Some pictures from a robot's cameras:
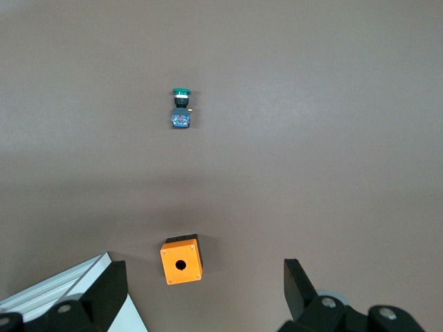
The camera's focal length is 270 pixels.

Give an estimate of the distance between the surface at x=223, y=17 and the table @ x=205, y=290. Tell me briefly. Straight-line distance, the surface at x=223, y=17 to the table @ x=205, y=290: 606 millimeters.
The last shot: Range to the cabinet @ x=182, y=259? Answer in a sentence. The camera sees the cabinet @ x=182, y=259 at a depth of 547 millimeters.
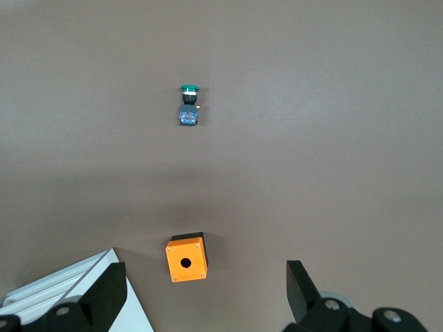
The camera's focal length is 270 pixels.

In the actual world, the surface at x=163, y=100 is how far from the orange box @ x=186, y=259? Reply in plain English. Straight-line distance, the surface at x=163, y=100 to the orange box @ x=186, y=259: 337 millimeters.
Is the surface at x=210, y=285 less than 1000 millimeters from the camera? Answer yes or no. Yes
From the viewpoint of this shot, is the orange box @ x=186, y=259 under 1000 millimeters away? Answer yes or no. Yes
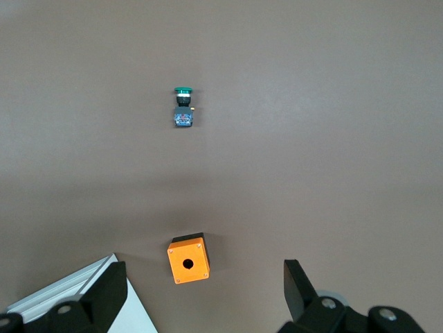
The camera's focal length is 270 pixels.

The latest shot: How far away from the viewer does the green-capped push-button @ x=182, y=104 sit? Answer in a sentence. The distance from the camera to the green-capped push-button @ x=182, y=104 comes out to 554 millimeters.
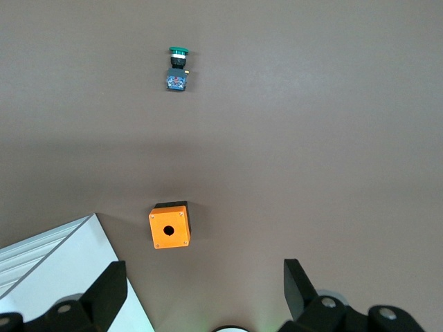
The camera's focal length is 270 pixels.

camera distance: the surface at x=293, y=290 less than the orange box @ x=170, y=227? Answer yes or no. Yes
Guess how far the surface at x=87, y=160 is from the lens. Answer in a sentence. The depth of the surface at x=87, y=160 is 579 millimeters.
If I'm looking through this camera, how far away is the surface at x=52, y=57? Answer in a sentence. The estimated depth of the surface at x=52, y=57 from the camera is 530 millimeters.
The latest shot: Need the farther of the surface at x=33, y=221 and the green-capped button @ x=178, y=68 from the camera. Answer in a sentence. Depth comparison of the surface at x=33, y=221 and the green-capped button @ x=178, y=68: the farther is the surface at x=33, y=221.
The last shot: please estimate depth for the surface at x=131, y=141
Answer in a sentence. From where the picture was taken, the surface at x=131, y=141 is about 570 millimeters away.
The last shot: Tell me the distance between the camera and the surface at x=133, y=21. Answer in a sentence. From the lens, the surface at x=133, y=21 is about 516 millimeters away.
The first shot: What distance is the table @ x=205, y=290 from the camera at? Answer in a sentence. From the lens, the table @ x=205, y=290 is about 623 millimeters away.
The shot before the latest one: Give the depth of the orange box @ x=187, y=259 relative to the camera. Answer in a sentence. The orange box @ x=187, y=259 is at a depth of 563 millimeters.
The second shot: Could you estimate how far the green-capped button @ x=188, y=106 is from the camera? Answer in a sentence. The estimated depth of the green-capped button @ x=188, y=106 from the camera is 554 millimeters.
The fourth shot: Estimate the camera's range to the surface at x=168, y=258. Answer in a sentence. The z-distance from the camera to the surface at x=168, y=258 is 636 millimeters.
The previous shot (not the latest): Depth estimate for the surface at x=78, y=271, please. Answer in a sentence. Measured from the camera, the surface at x=78, y=271 is 611 millimeters away.
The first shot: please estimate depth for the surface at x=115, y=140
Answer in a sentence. The distance from the camera to the surface at x=115, y=140 is 582 millimeters.
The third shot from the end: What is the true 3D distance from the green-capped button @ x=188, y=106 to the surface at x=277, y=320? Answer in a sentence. The surface at x=277, y=320 lies at a distance from the green-capped button @ x=188, y=106 of about 530 millimeters.
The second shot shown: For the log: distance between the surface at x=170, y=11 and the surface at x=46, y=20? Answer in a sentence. The surface at x=170, y=11 and the surface at x=46, y=20 are 262 millimeters apart.
